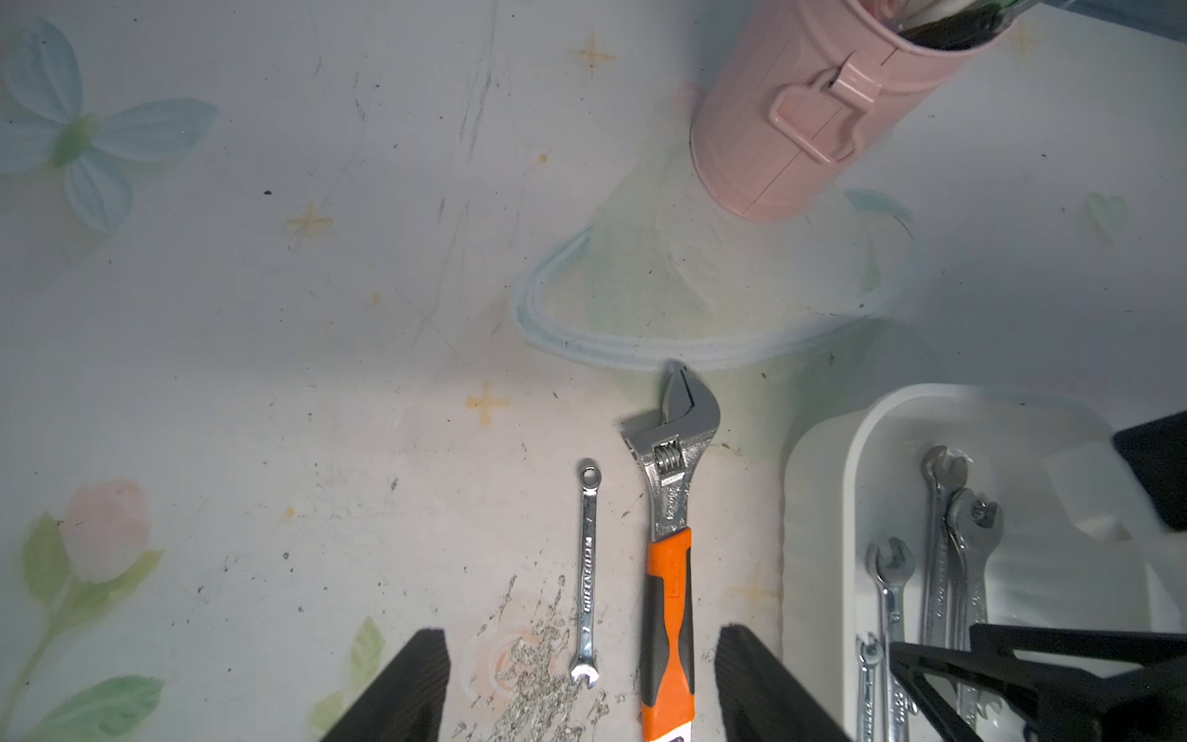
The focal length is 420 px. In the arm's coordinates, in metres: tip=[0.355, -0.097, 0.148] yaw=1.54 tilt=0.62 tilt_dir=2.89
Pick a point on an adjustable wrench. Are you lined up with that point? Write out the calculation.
Adjustable wrench: at (669, 446)
Spot straight below the gripper: (544, 524)
Error right in the picture ≈ 0.069 m
Error up in the picture ≈ 0.039 m
Picture right, in the arm's axes = (cos(yaw), sin(yaw)) = (cos(1.54), sin(1.54)) = (0.031, 1.000)
Picture up, in the arm's axes = (-sin(yaw), cos(yaw)) = (-1.000, 0.031)
Move = error right × picture right + error up × picture up = 0.069 × (0.031, 1.000) + 0.039 × (-1.000, 0.031) = (-0.037, 0.070) m
Target = tip + move = (0.355, -0.097) + (-0.037, 0.070) = (0.318, -0.027) m
Distance to move = √((-0.037)² + 0.070²) = 0.079 m
Lined up (within 0.02 m)? 0.079 ≥ 0.02, so no
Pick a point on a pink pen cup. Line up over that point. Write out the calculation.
Pink pen cup: at (822, 78)
Spot straight below the gripper: (544, 524)
Error right in the picture ≈ 0.107 m
Error up in the picture ≈ 0.180 m
Picture right, in the arm's axes = (cos(yaw), sin(yaw)) = (cos(1.54), sin(1.54)) = (0.031, 1.000)
Picture up, in the arm's axes = (-sin(yaw), cos(yaw)) = (-1.000, 0.031)
Move = error right × picture right + error up × picture up = 0.107 × (0.031, 1.000) + 0.180 × (-1.000, 0.031) = (-0.177, 0.113) m
Target = tip + move = (0.355, -0.097) + (-0.177, 0.113) = (0.178, 0.016) m
Distance to move = √((-0.177)² + 0.113²) = 0.210 m
Lined up already (within 0.02 m)? 0.210 ≥ 0.02, so no
